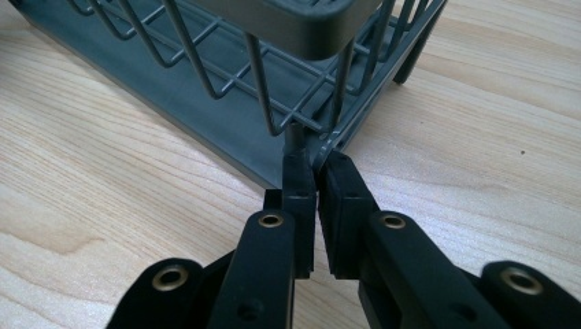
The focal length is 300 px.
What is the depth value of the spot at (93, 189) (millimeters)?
The camera is 146mm from the spot at (93, 189).
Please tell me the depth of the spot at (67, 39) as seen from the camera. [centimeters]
17.2cm, roughly.
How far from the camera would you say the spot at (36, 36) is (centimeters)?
Roughly 19.3cm.
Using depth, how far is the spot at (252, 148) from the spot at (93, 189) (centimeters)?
approx 8.5cm
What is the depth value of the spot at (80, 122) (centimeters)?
Approximately 16.3cm.
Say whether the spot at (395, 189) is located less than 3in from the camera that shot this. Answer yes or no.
no
